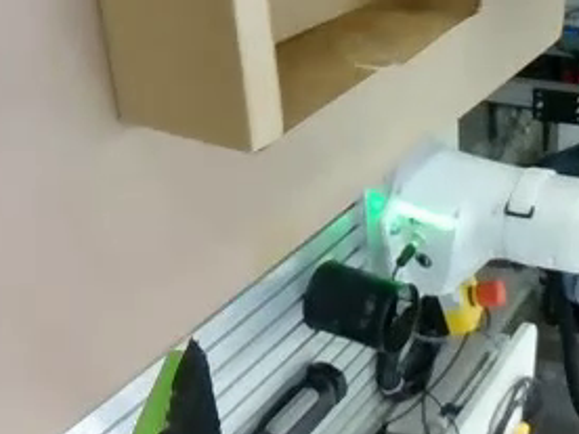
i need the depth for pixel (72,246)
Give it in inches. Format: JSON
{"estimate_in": 14.3}
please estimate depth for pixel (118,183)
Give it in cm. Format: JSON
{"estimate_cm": 37.9}
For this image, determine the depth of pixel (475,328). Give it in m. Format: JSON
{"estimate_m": 1.073}
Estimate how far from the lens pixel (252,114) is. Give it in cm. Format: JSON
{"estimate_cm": 31.3}
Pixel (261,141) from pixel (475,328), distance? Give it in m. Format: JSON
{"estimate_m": 0.826}
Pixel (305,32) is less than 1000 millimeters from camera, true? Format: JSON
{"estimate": true}
